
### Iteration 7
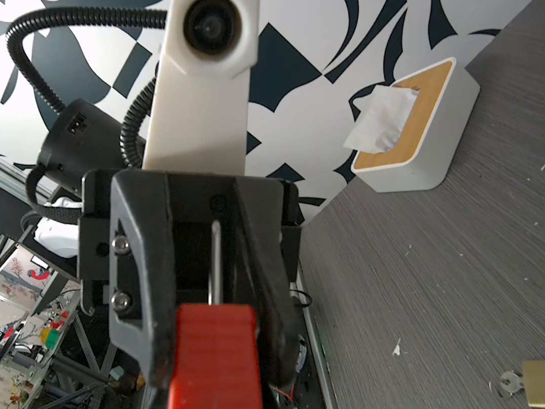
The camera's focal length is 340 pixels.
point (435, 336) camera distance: 41 cm.
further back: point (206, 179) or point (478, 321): Point (478, 321).
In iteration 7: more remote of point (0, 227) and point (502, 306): Point (0, 227).

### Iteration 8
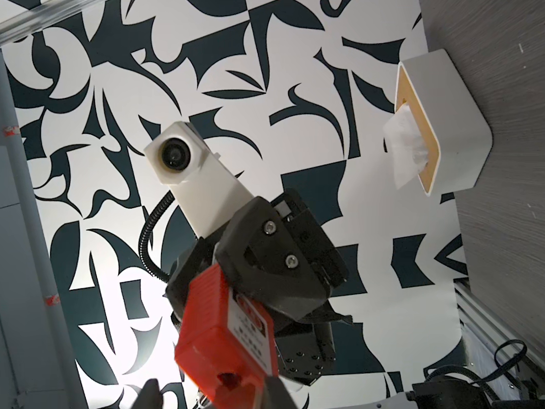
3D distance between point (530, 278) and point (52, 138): 95 cm.
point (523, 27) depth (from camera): 38 cm.
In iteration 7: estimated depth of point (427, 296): 44 cm.

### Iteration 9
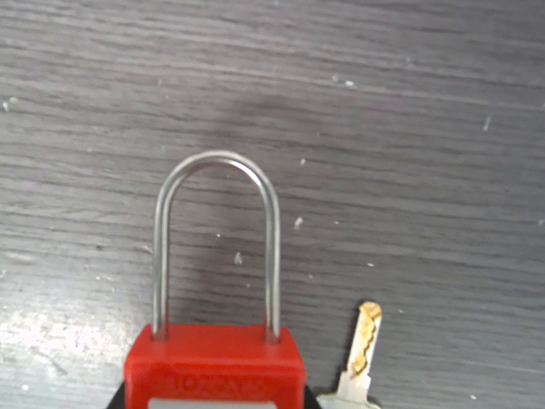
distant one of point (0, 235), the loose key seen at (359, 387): The loose key seen at (359, 387).

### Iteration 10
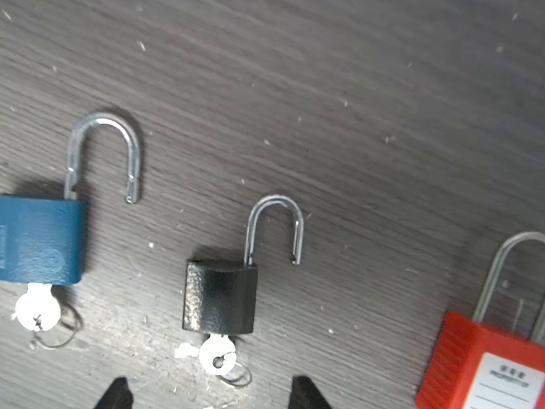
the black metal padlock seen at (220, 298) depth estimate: 14 cm.
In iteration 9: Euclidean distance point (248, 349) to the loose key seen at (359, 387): 6 cm.
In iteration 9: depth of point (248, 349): 8 cm.
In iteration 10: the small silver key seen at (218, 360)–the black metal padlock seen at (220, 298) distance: 3 cm.
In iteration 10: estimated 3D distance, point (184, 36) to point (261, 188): 7 cm.
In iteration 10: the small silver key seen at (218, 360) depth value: 15 cm.
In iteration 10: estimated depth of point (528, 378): 16 cm.
